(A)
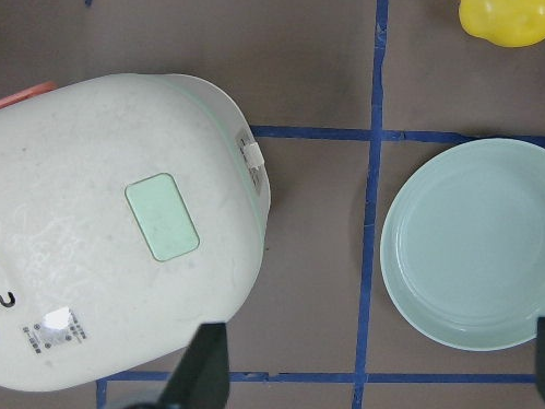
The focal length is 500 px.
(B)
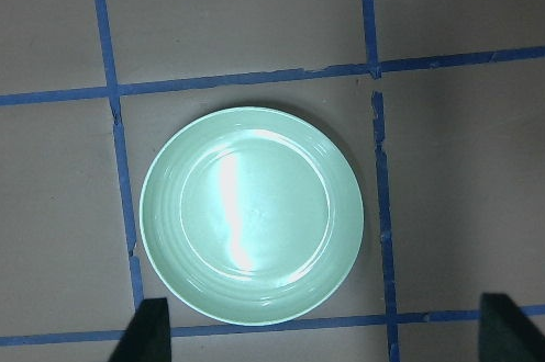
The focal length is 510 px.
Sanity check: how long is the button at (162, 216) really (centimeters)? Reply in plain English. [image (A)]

Around 5 centimetres long.

